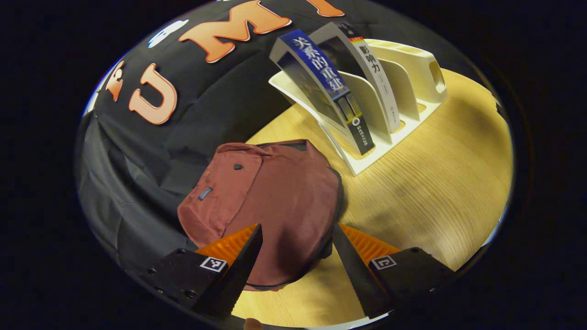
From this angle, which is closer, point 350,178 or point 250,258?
point 250,258

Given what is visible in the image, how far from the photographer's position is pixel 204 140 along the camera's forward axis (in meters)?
0.564

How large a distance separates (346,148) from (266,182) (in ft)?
0.539

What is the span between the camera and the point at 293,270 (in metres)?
0.134

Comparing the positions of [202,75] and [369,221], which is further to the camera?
[202,75]

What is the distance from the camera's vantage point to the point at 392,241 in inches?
5.26

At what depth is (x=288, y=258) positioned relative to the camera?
14.6cm

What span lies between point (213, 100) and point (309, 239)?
592 millimetres

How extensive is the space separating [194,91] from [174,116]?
0.508 ft

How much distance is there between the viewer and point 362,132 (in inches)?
8.07

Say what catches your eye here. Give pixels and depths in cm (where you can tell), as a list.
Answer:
- worktop (431, 183)
- schoolbag (270, 201): 21.5 cm
- bookshelf (404, 91): 16.2 cm

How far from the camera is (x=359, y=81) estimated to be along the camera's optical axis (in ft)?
0.490

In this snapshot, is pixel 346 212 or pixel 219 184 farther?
pixel 219 184

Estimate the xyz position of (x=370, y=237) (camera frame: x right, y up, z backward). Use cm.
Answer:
(6.6, -6.7, -9.9)

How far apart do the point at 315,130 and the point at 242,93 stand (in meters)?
0.343

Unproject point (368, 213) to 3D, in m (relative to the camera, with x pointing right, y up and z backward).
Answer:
(0.109, -0.074, -0.181)

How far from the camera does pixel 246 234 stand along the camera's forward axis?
11.7 cm

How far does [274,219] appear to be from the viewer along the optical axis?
191 mm
